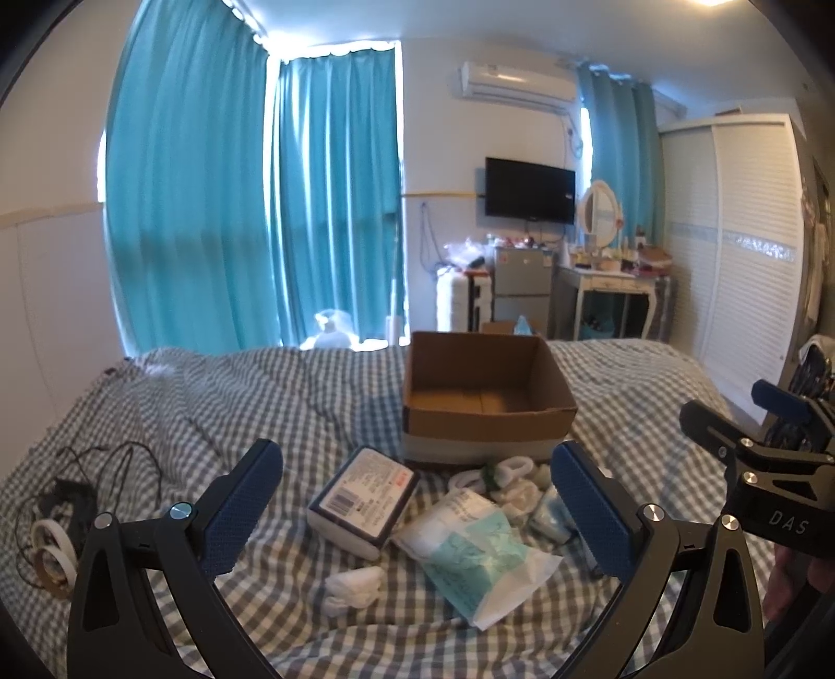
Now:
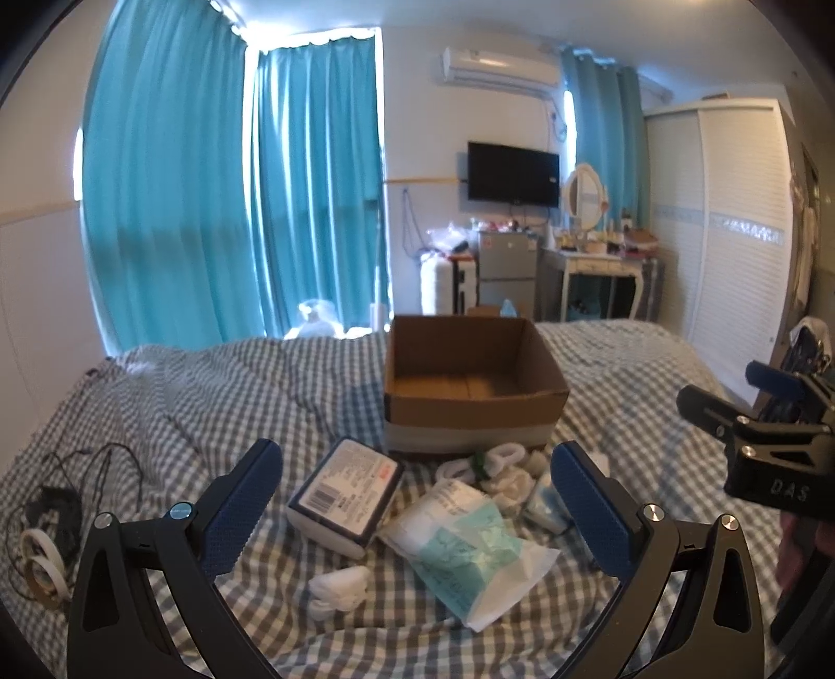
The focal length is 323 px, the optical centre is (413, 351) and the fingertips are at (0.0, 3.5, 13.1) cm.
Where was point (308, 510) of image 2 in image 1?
[328, 512]
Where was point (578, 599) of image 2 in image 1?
[578, 605]
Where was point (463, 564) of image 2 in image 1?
[472, 566]
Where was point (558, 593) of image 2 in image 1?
[559, 598]
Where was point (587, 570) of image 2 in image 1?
[588, 578]
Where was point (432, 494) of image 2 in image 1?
[445, 502]
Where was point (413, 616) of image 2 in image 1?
[422, 614]
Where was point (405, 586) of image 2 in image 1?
[416, 586]
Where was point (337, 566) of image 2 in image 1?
[352, 566]
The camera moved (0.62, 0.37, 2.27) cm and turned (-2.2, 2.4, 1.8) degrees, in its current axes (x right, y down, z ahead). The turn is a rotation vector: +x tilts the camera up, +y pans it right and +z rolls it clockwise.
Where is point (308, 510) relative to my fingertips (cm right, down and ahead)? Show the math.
Same point in image 1: (328, 512)
Lens distortion: too large to triangulate
Depth ≈ 25.8 cm
Right of the camera ≈ -9.7 cm
Down from the camera ≈ 14.4 cm
From the fingertips = (right, down, depth) - fingertips = (-9.7, 14.4, 25.8) - (0.0, 3.5, 13.1) = (-9.7, 10.9, 12.7) cm
If I closed now, would that point be between the fingertips? no
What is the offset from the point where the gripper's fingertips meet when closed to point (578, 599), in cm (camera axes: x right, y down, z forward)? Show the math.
Same point in image 1: (578, 605)
Lens distortion: too large to triangulate
Depth ≈ 20.2 cm
Right of the camera ≈ 15.2 cm
Down from the camera ≈ 22.9 cm
From the fingertips = (right, down, depth) - fingertips = (15.2, 22.9, 20.2) - (0.0, 3.5, 13.1) = (15.2, 19.4, 7.1) cm
If I closed now, would that point be between the fingertips? no
